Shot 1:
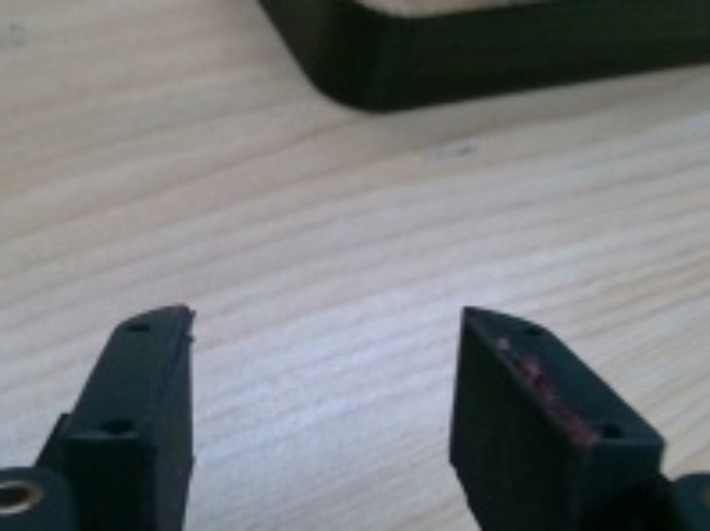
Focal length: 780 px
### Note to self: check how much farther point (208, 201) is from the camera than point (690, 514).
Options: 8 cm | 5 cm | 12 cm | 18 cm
12 cm

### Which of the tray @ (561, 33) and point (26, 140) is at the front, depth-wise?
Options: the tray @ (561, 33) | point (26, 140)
point (26, 140)

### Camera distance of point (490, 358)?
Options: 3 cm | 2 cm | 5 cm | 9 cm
9 cm

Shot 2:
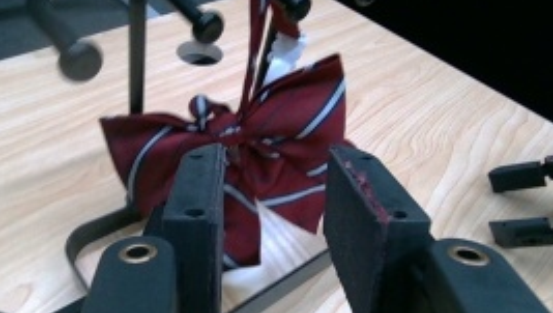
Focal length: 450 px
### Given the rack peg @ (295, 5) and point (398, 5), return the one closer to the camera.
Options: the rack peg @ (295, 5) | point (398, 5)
the rack peg @ (295, 5)

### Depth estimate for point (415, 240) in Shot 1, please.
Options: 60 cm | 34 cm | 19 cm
19 cm

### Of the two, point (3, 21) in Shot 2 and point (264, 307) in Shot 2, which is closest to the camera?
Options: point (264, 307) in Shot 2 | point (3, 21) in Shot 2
point (264, 307) in Shot 2

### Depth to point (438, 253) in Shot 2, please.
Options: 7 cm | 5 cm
7 cm

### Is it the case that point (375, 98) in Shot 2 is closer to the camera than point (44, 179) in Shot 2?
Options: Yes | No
No

